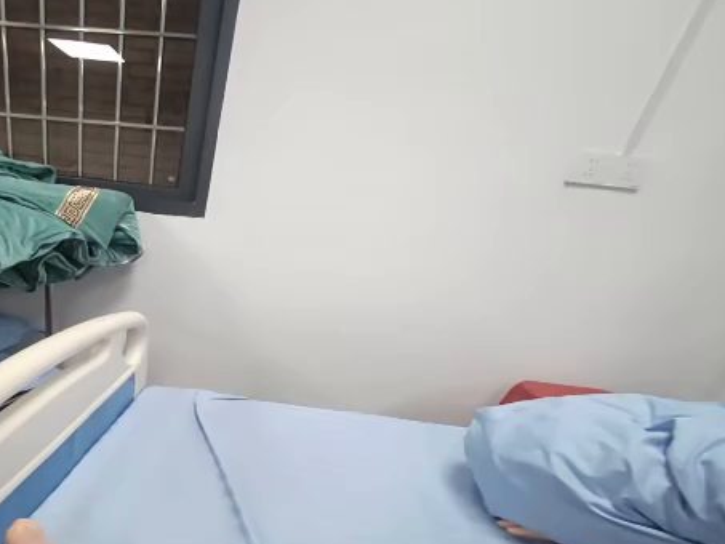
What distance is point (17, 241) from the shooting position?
35.15 inches

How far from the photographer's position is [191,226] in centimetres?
137.6

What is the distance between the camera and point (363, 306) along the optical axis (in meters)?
1.350

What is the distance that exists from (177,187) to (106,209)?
0.923ft

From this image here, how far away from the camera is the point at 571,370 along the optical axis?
59.87 inches

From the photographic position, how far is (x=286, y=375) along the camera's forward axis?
4.381ft

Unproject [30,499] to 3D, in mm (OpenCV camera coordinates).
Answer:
(-399, 362, 476)

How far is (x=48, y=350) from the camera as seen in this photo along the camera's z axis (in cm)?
52.0

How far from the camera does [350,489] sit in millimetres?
744

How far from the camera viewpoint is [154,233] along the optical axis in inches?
54.25

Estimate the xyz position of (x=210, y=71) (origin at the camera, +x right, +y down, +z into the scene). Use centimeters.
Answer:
(-37.1, -62.4, 130.7)

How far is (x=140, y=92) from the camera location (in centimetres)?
206.1

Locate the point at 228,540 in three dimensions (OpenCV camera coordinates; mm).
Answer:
(-157, 451, 544)
